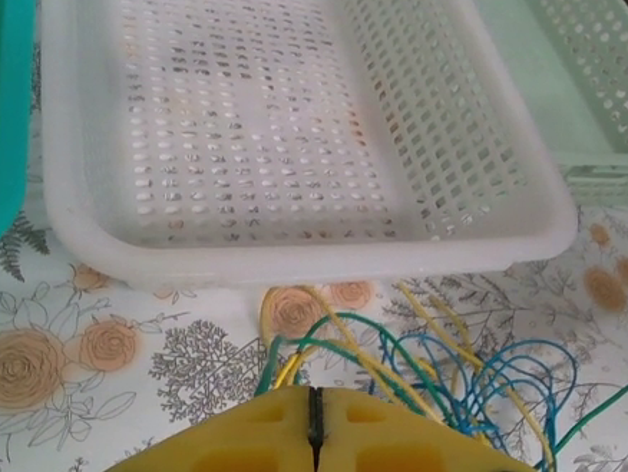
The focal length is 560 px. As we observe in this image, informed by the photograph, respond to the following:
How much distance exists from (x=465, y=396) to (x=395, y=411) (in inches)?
10.80

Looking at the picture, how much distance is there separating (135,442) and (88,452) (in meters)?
0.021

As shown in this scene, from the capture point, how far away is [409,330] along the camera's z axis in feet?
1.163

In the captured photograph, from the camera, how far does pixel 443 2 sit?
1.253ft

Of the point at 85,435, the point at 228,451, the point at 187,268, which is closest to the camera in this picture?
the point at 228,451

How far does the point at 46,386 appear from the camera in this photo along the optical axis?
10.41 inches

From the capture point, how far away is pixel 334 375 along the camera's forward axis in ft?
1.054

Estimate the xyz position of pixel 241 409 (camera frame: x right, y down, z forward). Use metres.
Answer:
(-0.011, 0.025, 0.083)

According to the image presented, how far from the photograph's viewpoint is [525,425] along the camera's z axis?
13.81 inches

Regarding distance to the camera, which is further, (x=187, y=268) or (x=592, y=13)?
(x=592, y=13)

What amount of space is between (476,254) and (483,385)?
0.130 metres

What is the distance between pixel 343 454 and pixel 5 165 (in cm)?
18.0

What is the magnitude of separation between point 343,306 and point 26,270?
0.587ft

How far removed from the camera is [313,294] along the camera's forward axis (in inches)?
13.44

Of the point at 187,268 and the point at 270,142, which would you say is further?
the point at 270,142

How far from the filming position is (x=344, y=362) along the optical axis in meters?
0.326

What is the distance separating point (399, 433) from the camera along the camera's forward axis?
2.96 inches

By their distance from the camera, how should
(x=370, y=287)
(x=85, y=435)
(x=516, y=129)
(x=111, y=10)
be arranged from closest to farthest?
(x=85, y=435) → (x=516, y=129) → (x=370, y=287) → (x=111, y=10)

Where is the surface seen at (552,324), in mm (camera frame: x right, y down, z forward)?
(169, 63, 401)

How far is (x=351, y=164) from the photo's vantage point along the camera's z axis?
0.402 m

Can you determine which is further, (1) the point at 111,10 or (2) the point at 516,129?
(1) the point at 111,10

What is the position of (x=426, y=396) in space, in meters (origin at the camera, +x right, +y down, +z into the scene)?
(0.066, 0.094, 0.335)

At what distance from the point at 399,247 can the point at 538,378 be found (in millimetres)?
189
